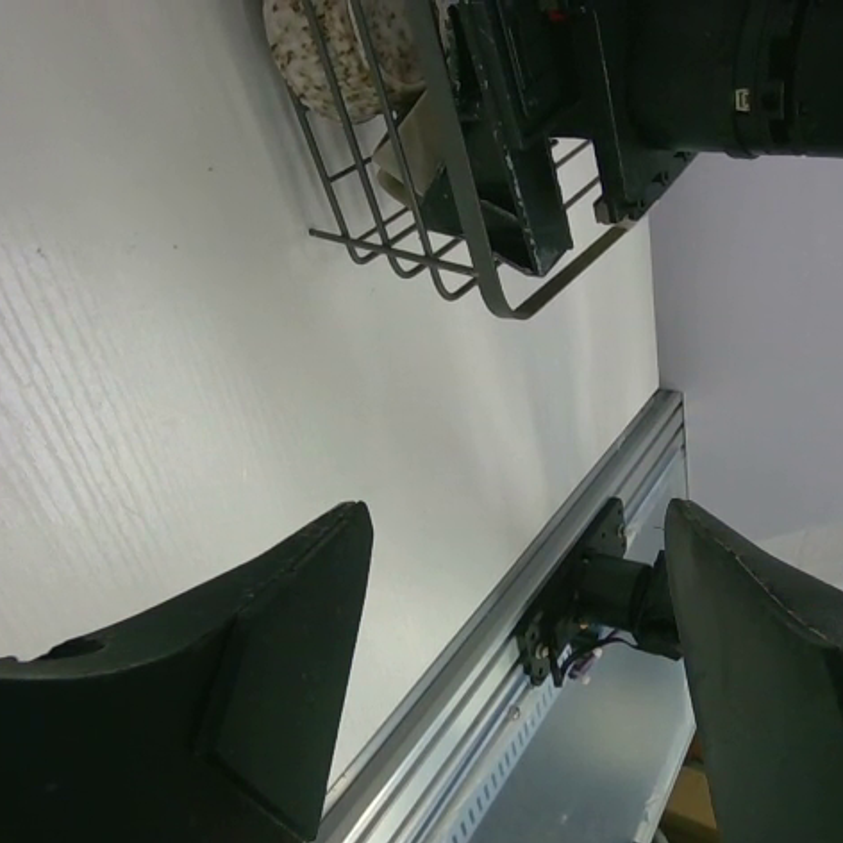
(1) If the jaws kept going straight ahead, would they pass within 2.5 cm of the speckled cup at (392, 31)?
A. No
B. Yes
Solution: A.
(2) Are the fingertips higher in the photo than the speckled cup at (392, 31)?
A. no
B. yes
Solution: A.
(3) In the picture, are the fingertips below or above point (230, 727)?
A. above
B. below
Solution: A.
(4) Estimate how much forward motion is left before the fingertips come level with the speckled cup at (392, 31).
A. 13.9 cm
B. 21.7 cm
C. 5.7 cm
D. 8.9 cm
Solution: B.
